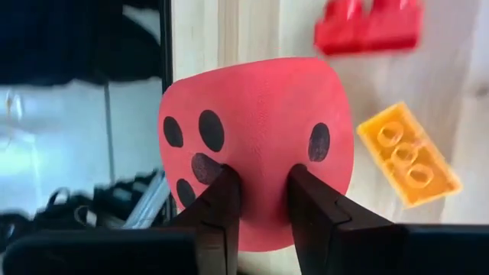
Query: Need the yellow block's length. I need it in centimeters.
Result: 6.4 cm
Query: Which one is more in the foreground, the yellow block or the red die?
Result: the red die
